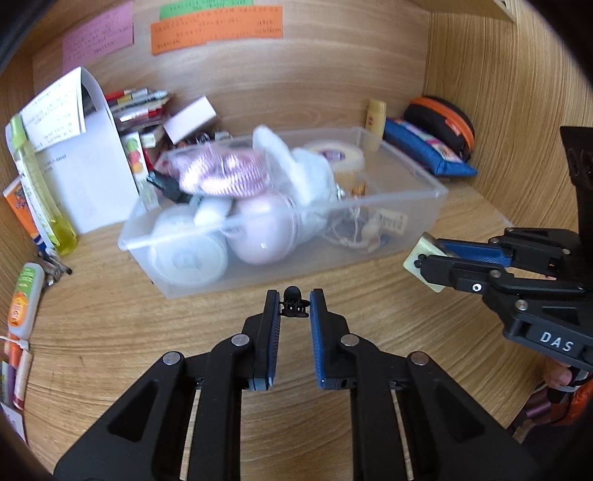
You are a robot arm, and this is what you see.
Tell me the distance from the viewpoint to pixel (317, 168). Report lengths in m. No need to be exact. 0.18 meters
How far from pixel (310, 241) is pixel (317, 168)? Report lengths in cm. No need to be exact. 6 centimeters
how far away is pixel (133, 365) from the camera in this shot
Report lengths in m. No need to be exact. 0.12 meters
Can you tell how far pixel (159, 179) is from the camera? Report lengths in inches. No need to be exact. 7 inches
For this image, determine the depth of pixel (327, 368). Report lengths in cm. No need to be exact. 7 centimeters
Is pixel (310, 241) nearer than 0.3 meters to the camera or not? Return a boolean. true
